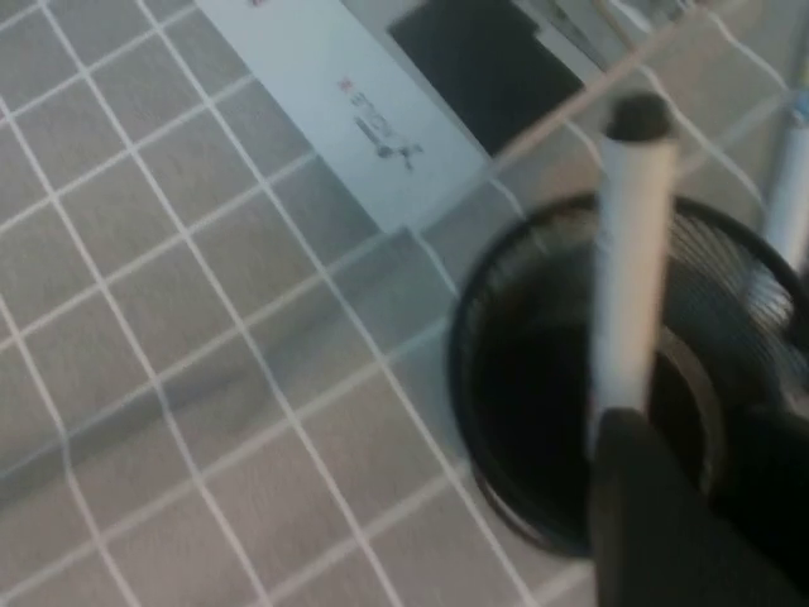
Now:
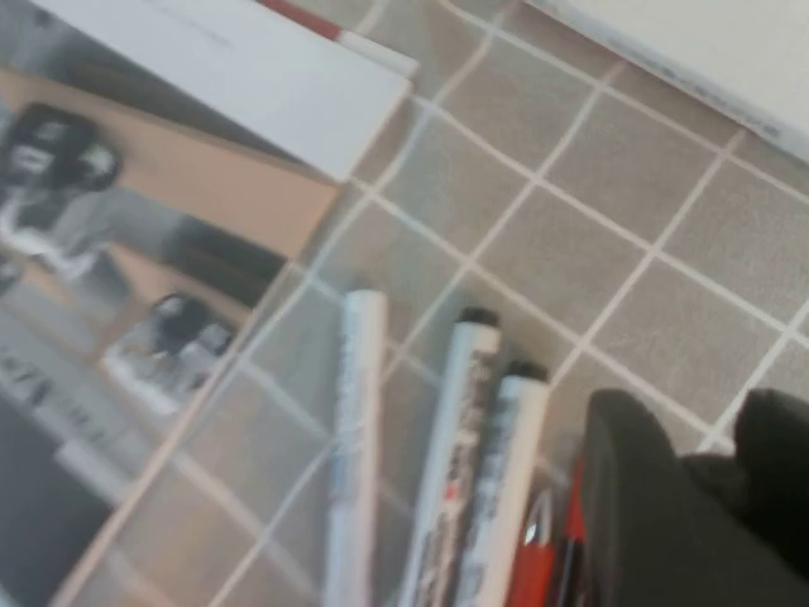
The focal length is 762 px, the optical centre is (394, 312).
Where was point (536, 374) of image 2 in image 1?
out of view
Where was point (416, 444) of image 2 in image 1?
out of view
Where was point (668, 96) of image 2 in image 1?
out of view
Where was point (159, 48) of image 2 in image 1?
out of view
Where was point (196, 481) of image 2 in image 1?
[656, 90]
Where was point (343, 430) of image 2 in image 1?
out of view
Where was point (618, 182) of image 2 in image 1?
out of view
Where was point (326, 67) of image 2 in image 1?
out of view
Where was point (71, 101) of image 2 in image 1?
out of view
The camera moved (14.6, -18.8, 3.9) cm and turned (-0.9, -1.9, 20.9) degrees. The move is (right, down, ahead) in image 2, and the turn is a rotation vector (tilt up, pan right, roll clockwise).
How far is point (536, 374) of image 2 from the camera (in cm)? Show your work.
Match in image 1: out of view, so can't triangulate
Depth by eye ≈ 24.3 cm
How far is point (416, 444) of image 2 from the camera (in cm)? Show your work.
Match in image 1: out of view, so can't triangulate
Depth by eye ≈ 25.5 cm
